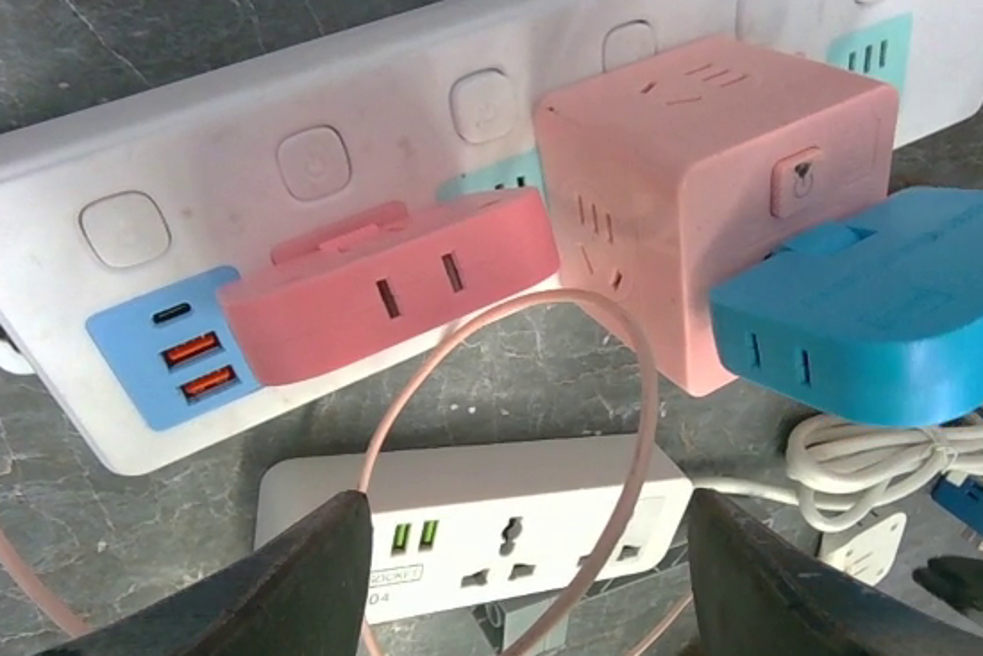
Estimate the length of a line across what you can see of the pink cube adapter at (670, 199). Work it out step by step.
Physical span ≈ 6.8 cm
Edge pixels: (597, 290), (787, 55)
Span in pixels = sqrt((787 - 597)^2 + (290 - 55)^2) = 302 px
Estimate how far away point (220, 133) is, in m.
0.16
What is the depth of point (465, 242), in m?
0.14
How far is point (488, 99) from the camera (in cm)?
18.0
